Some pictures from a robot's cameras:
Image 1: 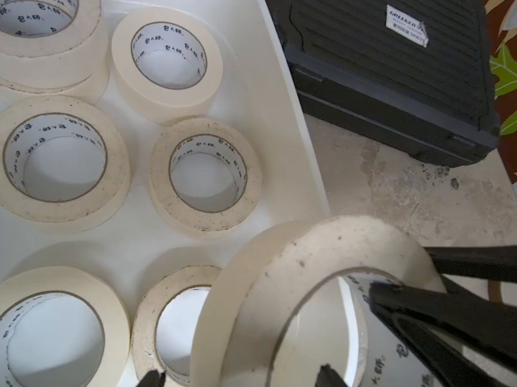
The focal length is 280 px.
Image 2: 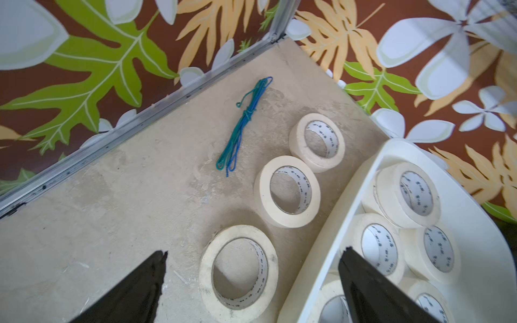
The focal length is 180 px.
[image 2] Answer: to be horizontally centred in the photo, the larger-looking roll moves left.
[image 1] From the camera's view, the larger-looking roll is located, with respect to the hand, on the left.
